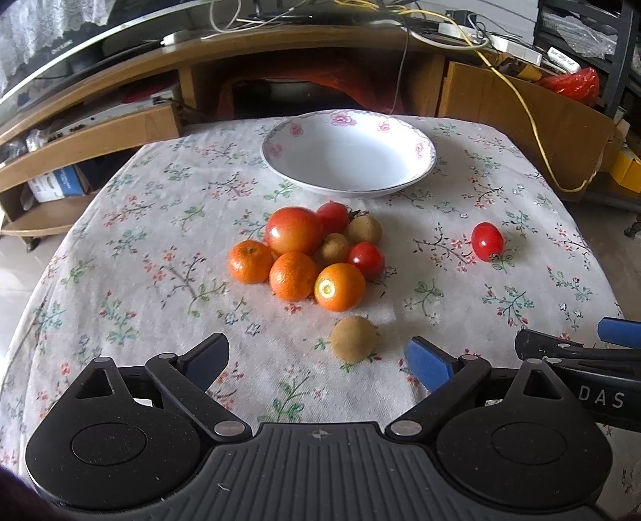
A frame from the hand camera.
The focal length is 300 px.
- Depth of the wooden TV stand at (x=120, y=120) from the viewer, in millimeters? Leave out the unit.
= 344
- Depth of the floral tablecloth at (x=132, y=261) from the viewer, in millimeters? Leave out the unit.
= 227
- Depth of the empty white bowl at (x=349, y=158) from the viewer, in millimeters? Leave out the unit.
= 317
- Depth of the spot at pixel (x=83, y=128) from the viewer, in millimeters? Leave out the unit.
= 378
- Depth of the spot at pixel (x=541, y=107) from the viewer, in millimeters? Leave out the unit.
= 355
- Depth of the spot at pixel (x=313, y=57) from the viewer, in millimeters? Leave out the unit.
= 450
